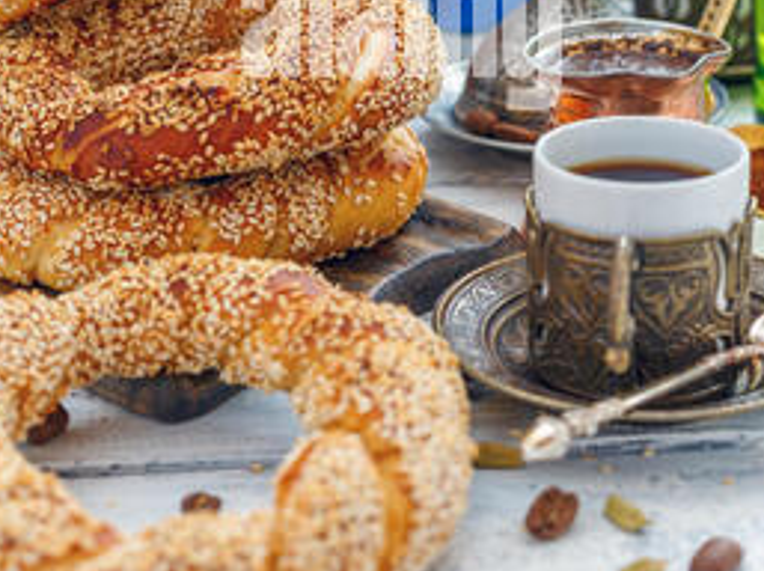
### The surface at (515, 90) is further than the surface at (242, 144) by how much?
About 12.6cm

### Relative to the camera, is the surface at (670, 554) farther off than the sesame bagel near (209, 72)?
No

### What is the depth value of the surface at (13, 43)?
About 74.4cm

### What's the distance to the ornate metal tea glass holder from the camera position?
About 63.3cm

### distance the ornate metal tea glass holder near (631, 304) and the sesame bagel near (209, 72)
About 15.0cm

### So how far is the surface at (670, 554) from the surface at (13, 43)?
About 26.9cm

